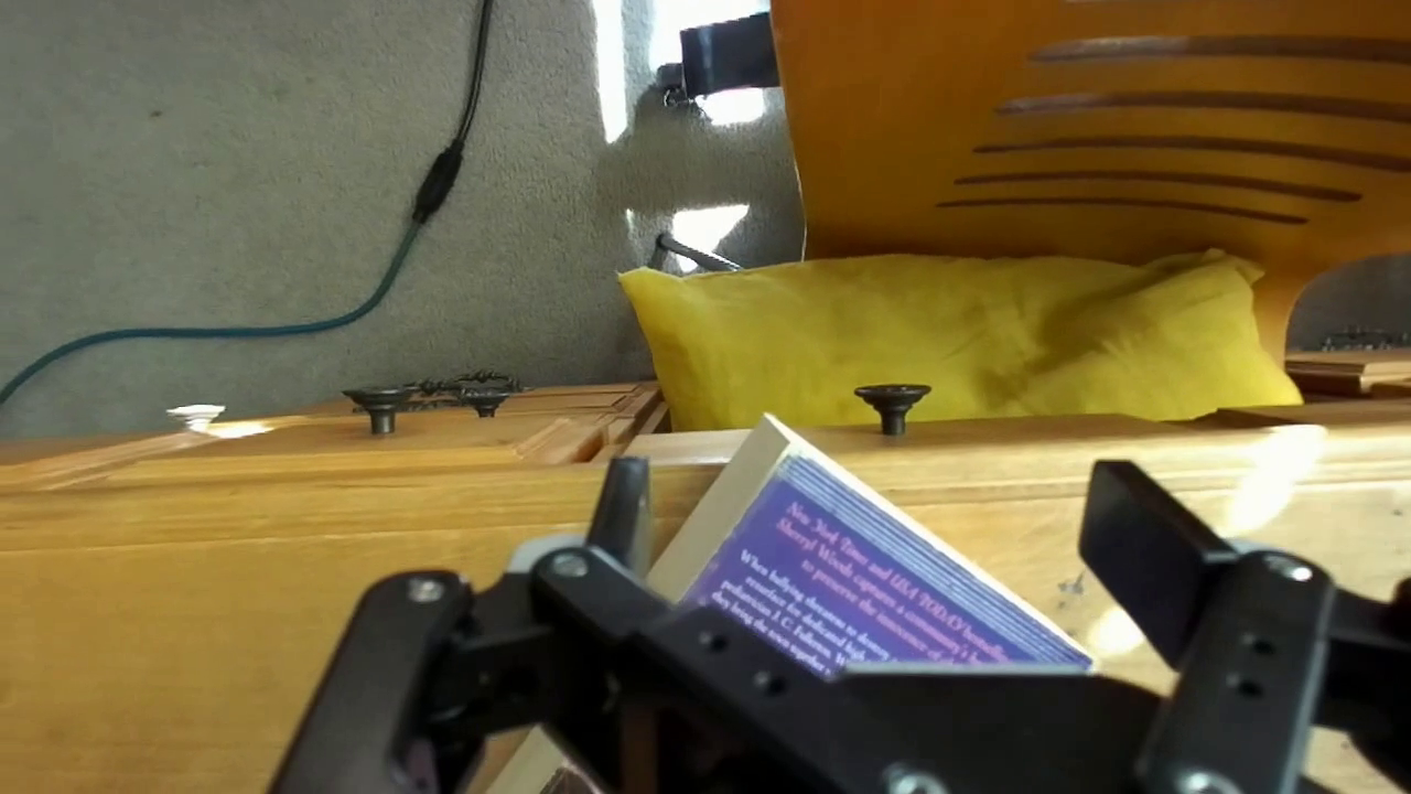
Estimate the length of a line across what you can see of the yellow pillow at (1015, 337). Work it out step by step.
Real size ~ 38.6 cm
Edge pixels: (648, 345), (1258, 333)
Size in pixels = sqrt((1258 - 648)**2 + (345 - 333)**2) = 610 px
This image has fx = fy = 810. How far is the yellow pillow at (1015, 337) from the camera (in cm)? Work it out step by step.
Distance from the camera = focal length * real size / size in pixels = 810 * 38.6 / 610 = 51.3 cm
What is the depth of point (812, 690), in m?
0.08
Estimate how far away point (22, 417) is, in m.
1.00
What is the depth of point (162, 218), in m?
0.97
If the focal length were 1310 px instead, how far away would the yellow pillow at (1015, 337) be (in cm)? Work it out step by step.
Distance from the camera = focal length * real size / size in pixels = 1310 * 38.6 / 610 = 82.9 cm
